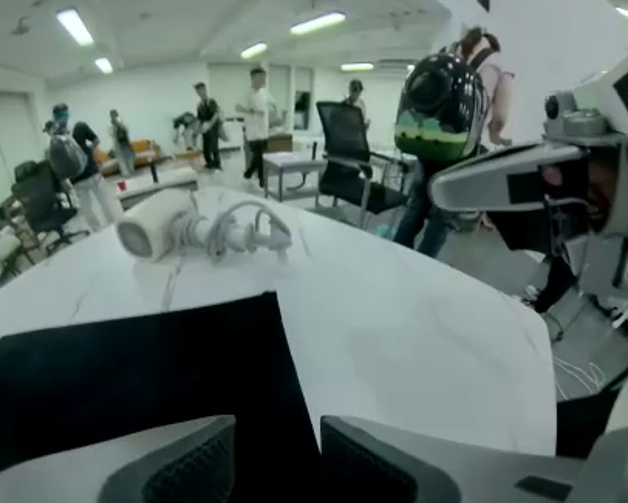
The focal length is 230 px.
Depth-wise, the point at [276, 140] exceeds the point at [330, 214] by 1.64m.
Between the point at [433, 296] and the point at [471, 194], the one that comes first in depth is the point at [471, 194].
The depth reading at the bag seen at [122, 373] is 0.13m.
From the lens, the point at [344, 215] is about 2.45m away.
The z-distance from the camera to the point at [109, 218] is 2.27m.
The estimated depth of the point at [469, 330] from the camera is 0.24m.
